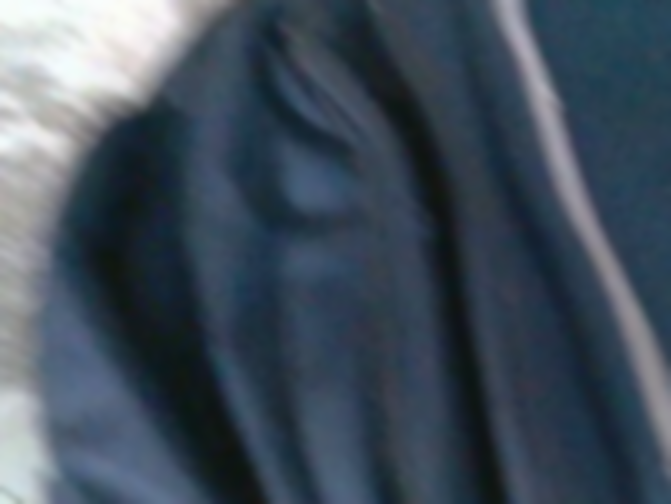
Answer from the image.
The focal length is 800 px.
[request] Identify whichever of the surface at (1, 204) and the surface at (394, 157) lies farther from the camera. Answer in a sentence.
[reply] The surface at (1, 204) is further away.
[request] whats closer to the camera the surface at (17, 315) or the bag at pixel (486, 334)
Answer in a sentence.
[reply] The bag at pixel (486, 334) is nearer the lens.
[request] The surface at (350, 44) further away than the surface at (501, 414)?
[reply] yes
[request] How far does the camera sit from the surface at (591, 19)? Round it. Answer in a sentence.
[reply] I'd say 27 cm.
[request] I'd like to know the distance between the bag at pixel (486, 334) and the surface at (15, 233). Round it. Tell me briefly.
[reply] Just about 19 cm.
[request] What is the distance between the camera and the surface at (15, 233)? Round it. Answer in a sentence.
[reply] Its depth is about 30 cm.
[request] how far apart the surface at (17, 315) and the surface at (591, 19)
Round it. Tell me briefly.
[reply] Best guess: 22 cm.
